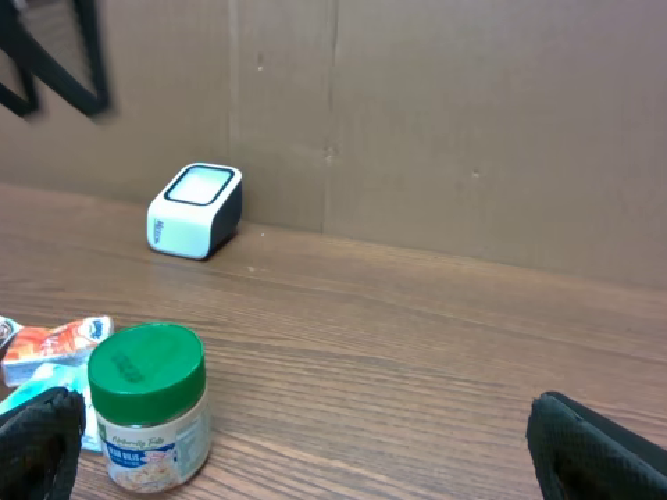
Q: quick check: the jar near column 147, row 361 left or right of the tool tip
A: Left.
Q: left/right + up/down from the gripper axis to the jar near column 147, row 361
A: Left: 98 mm; down: 97 mm.
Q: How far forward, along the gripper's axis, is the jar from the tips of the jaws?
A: 136 mm.
